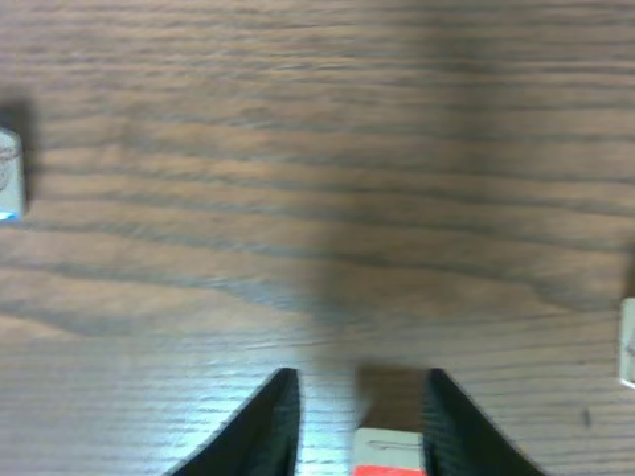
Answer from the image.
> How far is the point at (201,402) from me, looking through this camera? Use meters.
Somewhere near 0.155 m.
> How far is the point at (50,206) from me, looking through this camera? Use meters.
Somewhere near 0.168 m.
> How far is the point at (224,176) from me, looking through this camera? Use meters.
Somewhere near 0.162 m.
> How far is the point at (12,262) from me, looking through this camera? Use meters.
Somewhere near 0.167 m.
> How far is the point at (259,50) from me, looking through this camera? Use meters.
Somewhere near 0.166 m.
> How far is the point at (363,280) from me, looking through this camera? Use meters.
Somewhere near 0.153 m.
